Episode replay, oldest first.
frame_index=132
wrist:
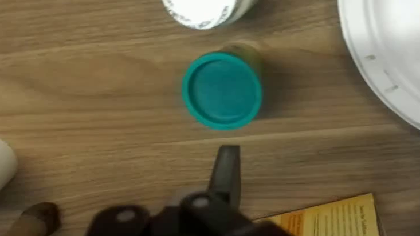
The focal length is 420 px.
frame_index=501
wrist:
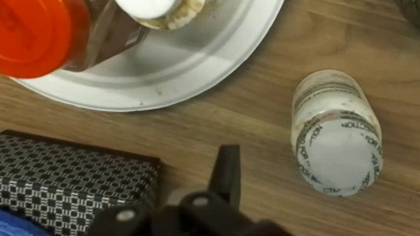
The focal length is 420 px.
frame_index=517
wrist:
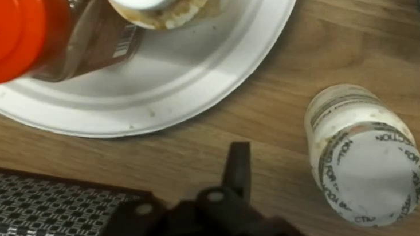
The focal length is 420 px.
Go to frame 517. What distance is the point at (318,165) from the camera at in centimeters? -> 16.6 centimeters.
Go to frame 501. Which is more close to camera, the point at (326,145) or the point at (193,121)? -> The point at (326,145).
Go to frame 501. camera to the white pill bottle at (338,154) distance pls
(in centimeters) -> 18.5 centimeters.
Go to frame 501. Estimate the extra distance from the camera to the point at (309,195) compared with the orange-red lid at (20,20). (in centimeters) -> 12.3 centimeters.
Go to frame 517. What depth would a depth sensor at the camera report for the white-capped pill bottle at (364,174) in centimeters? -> 15.1 centimeters.
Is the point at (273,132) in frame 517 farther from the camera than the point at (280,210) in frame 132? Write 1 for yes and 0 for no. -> 0
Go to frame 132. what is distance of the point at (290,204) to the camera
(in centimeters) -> 34.5 centimeters.
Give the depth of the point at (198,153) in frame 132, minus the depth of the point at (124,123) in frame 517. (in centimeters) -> 11.1 centimeters.
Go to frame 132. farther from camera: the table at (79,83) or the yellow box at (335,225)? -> The table.
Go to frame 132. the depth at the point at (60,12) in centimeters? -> 33.0 centimeters.
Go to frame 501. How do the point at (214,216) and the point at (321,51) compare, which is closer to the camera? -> The point at (214,216).
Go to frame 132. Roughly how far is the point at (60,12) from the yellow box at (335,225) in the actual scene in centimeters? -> 25.8 centimeters.
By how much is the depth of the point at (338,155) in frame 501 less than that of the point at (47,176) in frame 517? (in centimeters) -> 8.2 centimeters.
